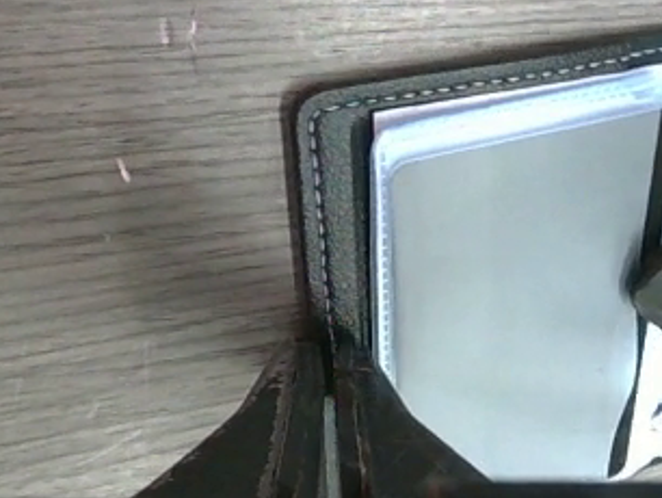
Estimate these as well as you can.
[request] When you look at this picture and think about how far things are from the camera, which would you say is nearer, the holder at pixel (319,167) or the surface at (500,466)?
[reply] holder at pixel (319,167)
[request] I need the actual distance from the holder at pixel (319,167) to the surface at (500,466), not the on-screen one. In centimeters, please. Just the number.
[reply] 8.0
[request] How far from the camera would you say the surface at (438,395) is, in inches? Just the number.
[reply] 6.3
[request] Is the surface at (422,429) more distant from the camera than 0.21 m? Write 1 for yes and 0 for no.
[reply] 0
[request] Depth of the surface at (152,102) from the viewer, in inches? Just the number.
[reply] 4.8
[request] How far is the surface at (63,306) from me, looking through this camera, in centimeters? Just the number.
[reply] 13.3
